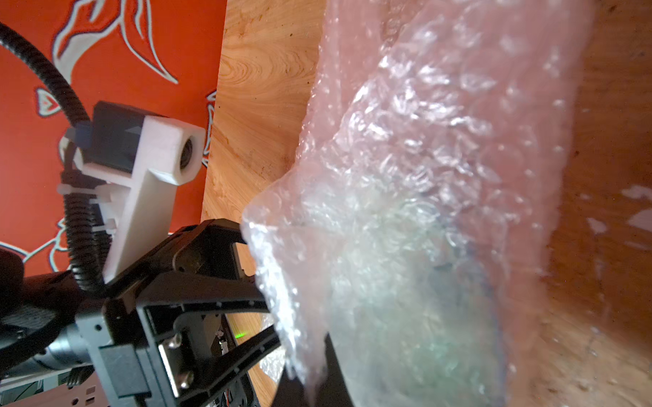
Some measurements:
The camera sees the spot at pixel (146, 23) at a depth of 42 cm.
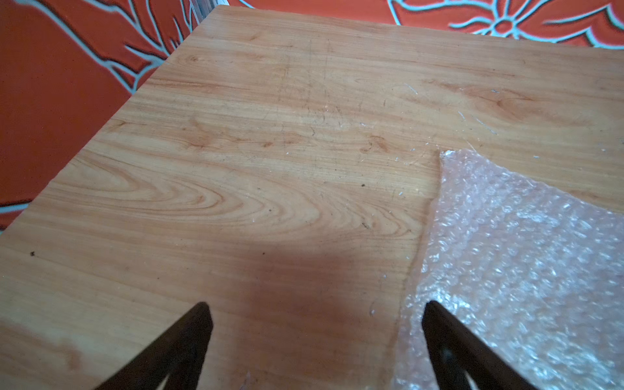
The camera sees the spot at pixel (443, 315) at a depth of 8 cm.
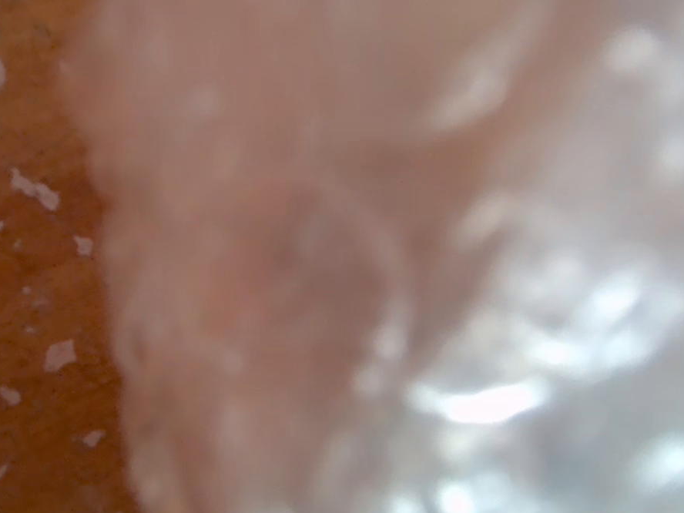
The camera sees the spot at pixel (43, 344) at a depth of 8 cm.
